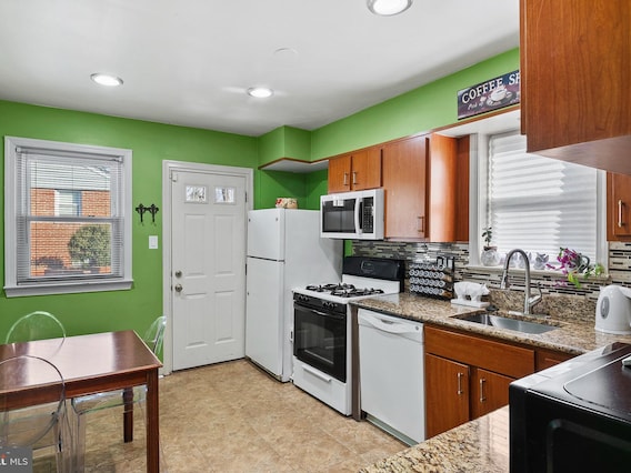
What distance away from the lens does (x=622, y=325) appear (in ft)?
6.43

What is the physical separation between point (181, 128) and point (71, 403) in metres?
2.67

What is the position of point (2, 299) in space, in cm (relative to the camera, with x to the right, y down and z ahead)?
(-249, 50, 314)

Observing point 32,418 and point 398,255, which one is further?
point 398,255

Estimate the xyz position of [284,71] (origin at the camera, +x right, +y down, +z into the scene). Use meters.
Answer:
(-0.20, -1.09, 2.62)

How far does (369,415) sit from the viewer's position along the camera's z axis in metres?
2.90

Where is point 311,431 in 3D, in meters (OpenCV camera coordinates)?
(-0.03, 1.36, 2.77)

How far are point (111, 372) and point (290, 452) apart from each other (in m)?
1.23

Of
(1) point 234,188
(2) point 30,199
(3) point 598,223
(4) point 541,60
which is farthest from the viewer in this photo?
(1) point 234,188

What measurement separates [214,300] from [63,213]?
158cm

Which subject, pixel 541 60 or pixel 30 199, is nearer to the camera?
pixel 541 60

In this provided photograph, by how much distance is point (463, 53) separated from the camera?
7.72ft

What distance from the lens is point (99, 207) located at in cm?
355

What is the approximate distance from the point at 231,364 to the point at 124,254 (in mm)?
1536

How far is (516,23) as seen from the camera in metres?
2.00

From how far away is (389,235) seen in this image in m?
3.12

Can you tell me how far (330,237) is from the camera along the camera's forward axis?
11.9 ft

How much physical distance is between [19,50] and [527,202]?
3.28 meters

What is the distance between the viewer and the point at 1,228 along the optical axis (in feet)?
10.2

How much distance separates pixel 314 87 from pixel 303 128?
1081 millimetres

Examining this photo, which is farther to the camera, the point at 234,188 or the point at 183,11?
the point at 234,188

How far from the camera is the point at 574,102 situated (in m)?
0.53

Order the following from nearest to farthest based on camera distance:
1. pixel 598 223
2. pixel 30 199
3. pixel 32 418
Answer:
pixel 32 418 < pixel 598 223 < pixel 30 199
